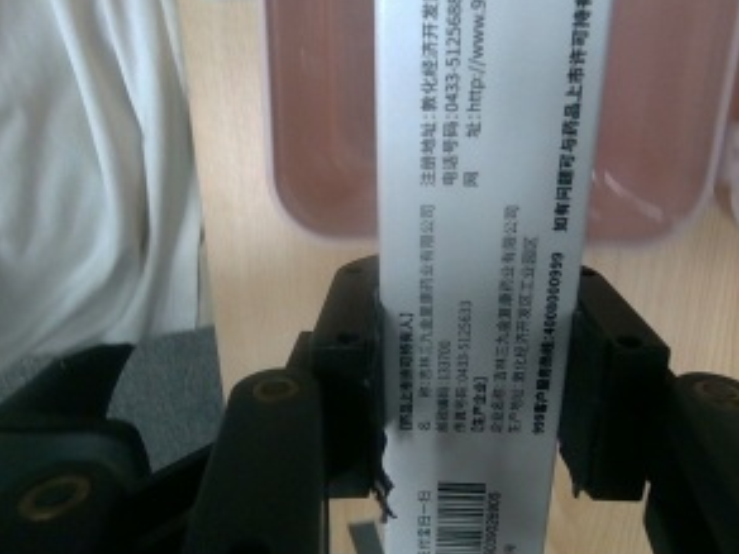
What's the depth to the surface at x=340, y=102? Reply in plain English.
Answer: Roughly 29.4 cm.
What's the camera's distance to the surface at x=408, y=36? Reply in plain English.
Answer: It's 6.9 cm away.
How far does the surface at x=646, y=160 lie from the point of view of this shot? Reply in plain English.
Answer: The camera is 30.3 cm from the surface at x=646, y=160.
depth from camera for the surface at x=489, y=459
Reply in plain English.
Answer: I'd say 9.2 cm.
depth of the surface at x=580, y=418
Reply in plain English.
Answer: 8.1 cm or so.
